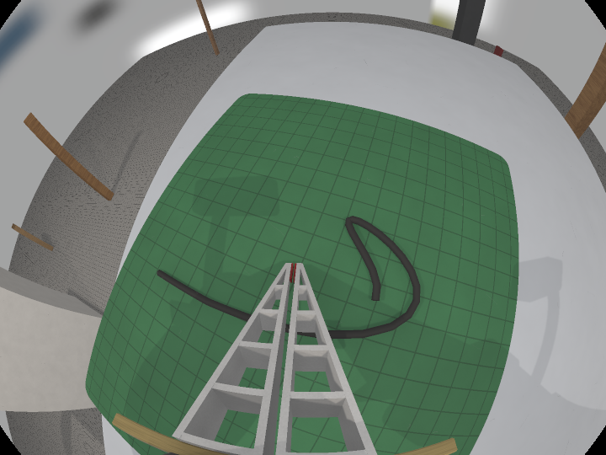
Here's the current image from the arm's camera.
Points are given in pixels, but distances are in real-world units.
Distance from the point at (x=518, y=179) to the point at (x=378, y=42)? Roughly is fine. Don't use digits.
Answer: thirty-seven centimetres
Distance from the point at (x=178, y=115) to the point at (x=248, y=103)? Roughly is fine. Don't use digits.
Answer: one hundred seventy centimetres
Distance from the point at (x=373, y=230) to the point at (x=241, y=196)? Roughly is fine. Don't use digits.
Answer: eleven centimetres
